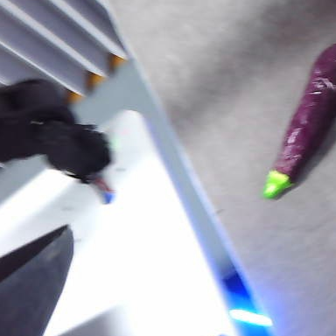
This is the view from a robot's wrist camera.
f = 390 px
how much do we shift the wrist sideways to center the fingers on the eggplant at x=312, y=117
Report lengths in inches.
right 3.8

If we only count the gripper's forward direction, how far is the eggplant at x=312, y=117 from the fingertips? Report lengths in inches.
9.9

